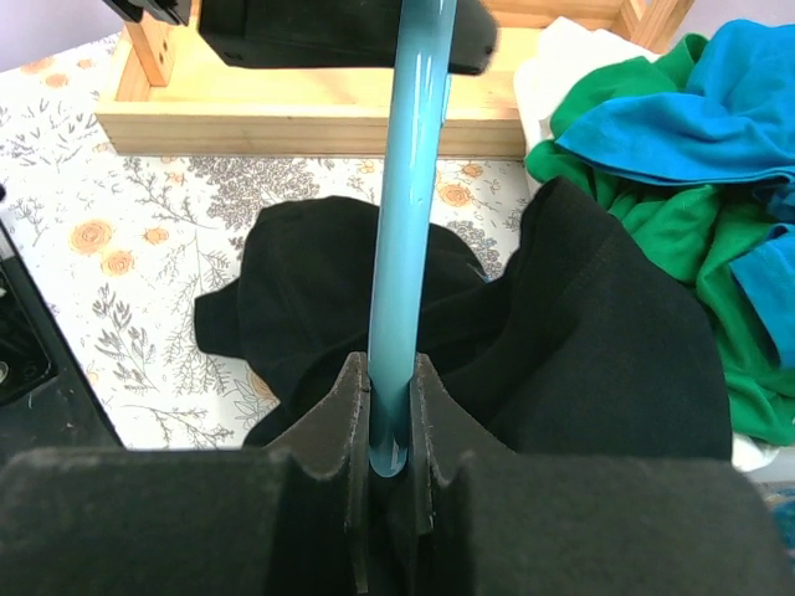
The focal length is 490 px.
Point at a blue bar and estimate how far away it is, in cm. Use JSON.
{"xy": [420, 83], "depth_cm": 10.0}
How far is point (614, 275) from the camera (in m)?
0.177
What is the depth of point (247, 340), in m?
0.321
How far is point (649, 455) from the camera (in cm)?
18.8
